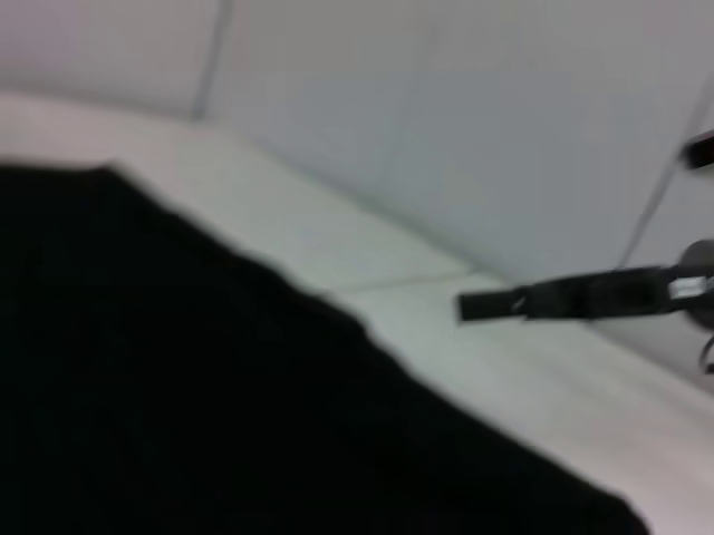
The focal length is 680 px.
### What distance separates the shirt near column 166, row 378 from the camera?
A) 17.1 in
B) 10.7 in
A

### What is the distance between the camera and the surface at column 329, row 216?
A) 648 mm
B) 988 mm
B

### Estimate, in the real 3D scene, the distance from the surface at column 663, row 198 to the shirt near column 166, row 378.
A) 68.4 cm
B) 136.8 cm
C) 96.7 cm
A

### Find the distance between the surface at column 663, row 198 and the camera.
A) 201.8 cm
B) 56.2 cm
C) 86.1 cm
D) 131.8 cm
C

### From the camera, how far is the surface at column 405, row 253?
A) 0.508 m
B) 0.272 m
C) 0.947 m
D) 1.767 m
C

